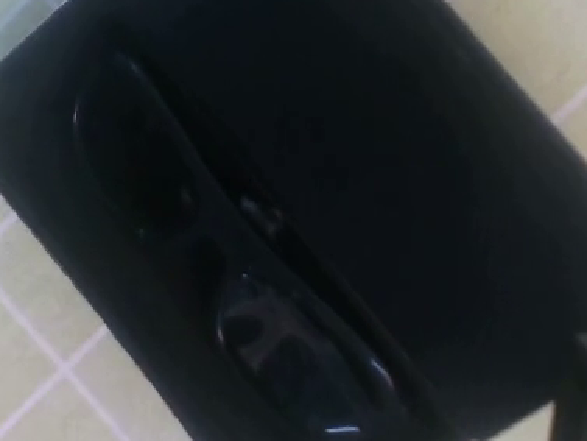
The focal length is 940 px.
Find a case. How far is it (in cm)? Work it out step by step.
Location: (447, 187)
Opposite edges: (109, 327), (480, 44)
Apparent size = √((480 - 109)² + (327 - 44)²) = 467 px
Actual size ≈ 12.5 cm
Depth = focal length · actual size / apparent size = 940 · 12.5 / 467 = 25.2 cm
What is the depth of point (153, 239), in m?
0.264
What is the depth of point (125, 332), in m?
0.264
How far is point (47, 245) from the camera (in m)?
0.269
